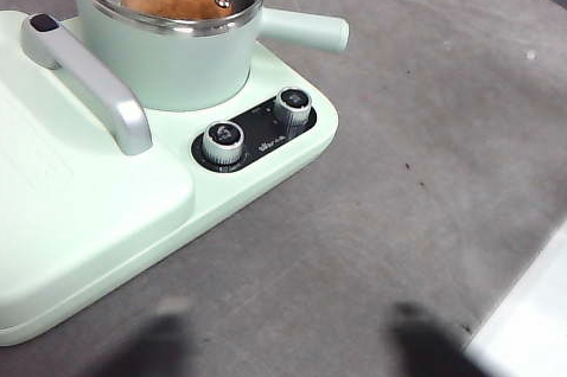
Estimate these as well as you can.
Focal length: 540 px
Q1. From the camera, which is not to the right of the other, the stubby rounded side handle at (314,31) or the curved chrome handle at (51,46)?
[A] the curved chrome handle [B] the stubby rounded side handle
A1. A

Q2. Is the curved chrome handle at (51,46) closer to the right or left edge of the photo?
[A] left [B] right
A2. A

